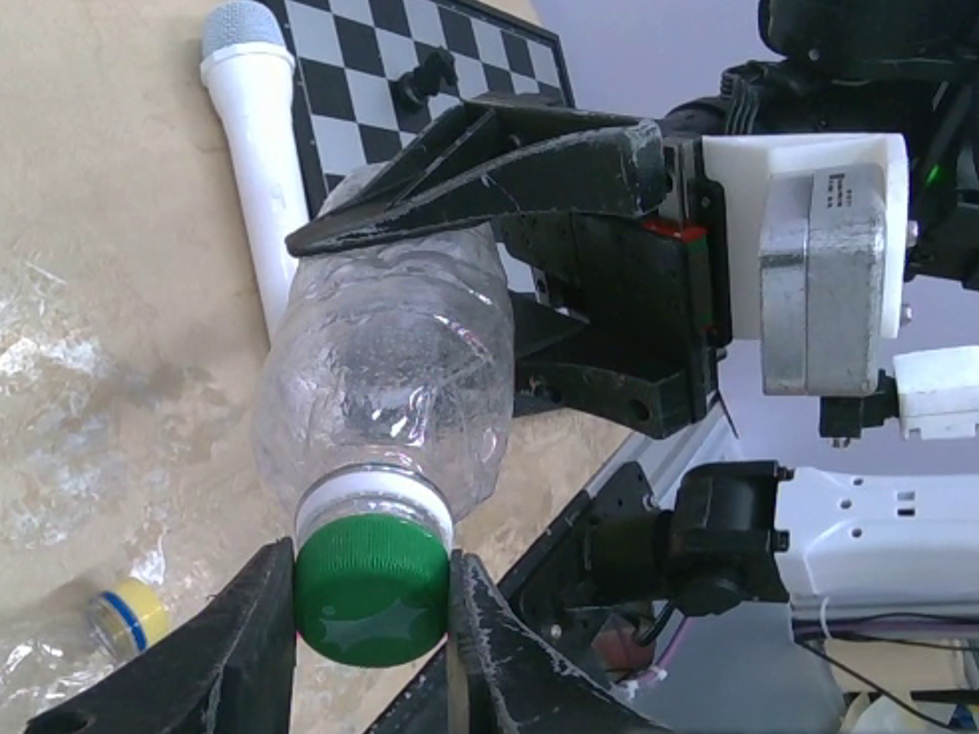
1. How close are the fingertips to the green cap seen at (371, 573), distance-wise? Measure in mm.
About 16 mm.
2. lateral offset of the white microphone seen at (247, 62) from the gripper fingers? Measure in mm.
73 mm to the left.
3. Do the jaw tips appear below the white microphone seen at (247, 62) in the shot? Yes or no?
Yes.
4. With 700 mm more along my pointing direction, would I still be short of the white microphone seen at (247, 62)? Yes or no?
No.
